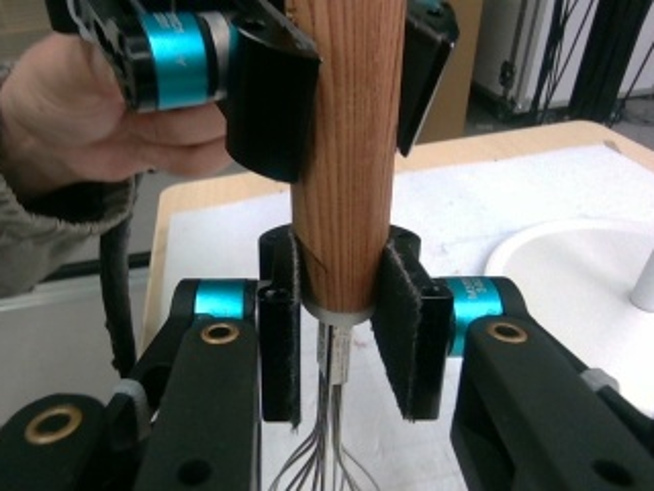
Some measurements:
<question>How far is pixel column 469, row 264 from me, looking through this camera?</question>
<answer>14.9 inches</answer>
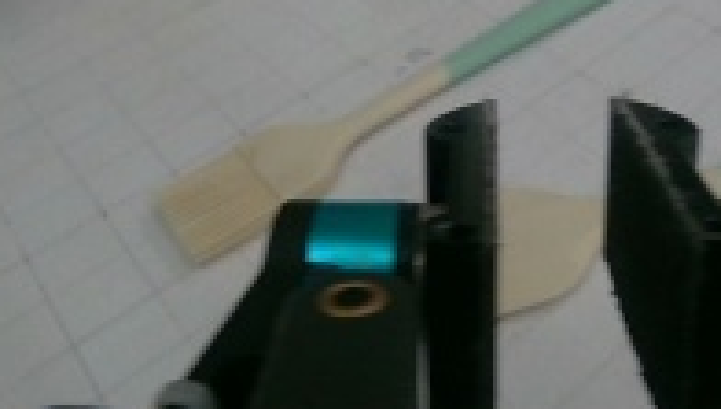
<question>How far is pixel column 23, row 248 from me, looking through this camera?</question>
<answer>9.9 inches</answer>
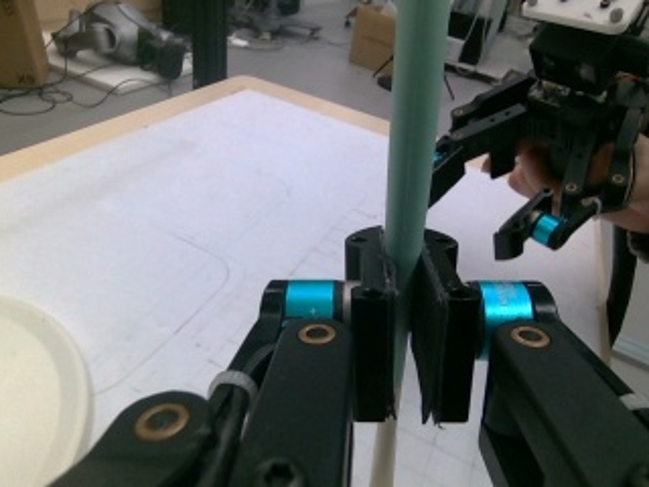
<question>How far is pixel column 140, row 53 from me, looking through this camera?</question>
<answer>88.2 inches</answer>
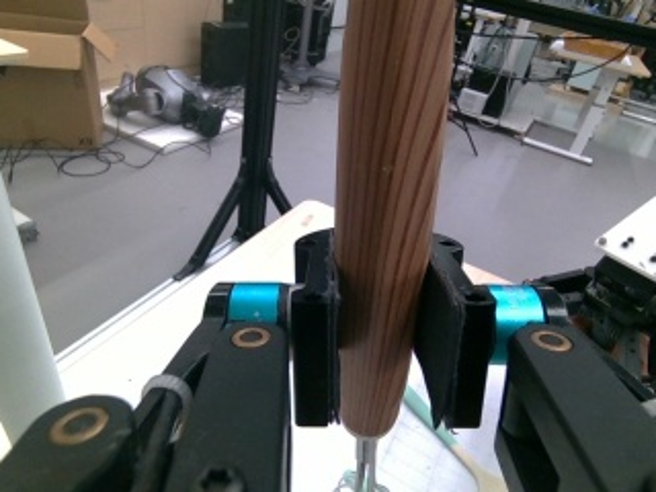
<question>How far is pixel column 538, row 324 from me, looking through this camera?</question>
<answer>2.9 inches</answer>
